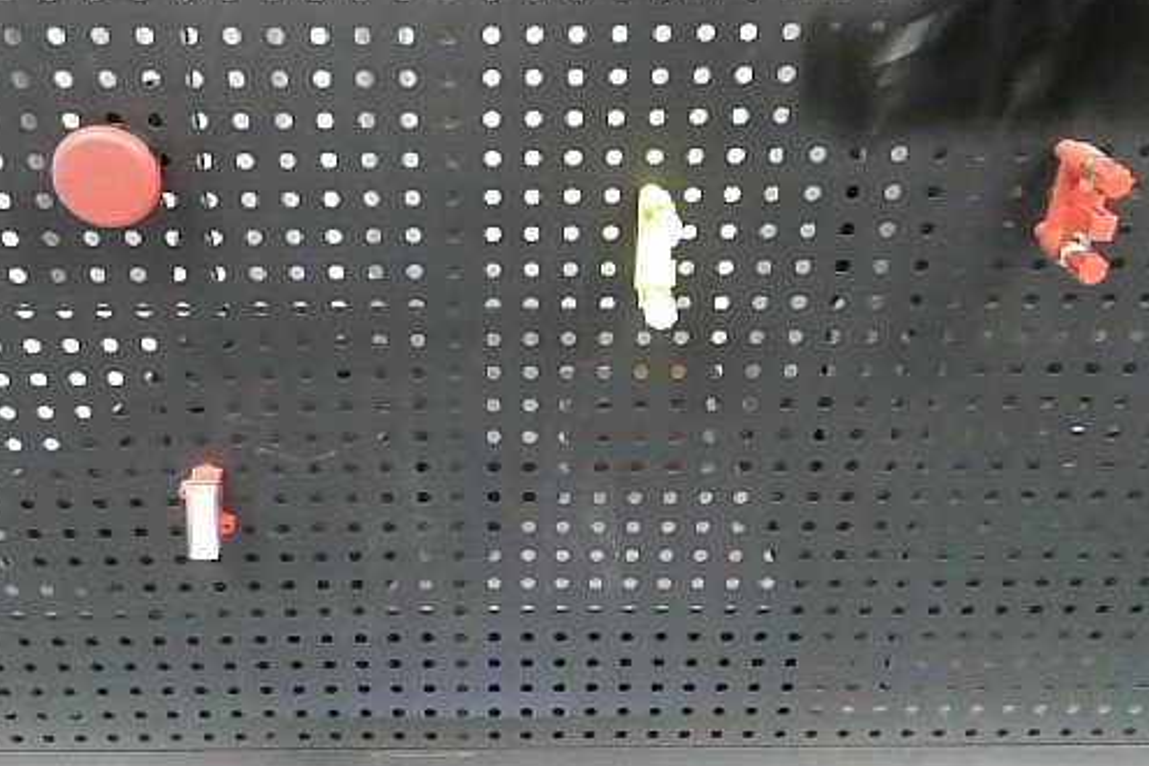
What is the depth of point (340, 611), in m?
0.539
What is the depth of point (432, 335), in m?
0.477
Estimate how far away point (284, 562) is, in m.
0.525
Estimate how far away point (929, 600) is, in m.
0.537
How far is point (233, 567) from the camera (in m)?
0.527
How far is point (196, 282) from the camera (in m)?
0.459
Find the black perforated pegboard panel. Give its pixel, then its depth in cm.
(288, 291), 46.4 cm
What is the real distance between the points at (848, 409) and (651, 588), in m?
0.123
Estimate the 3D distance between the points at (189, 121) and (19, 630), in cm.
26.9
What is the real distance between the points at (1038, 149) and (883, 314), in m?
0.086
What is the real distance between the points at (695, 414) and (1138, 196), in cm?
19.5
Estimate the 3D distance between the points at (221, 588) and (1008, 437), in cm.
36.2
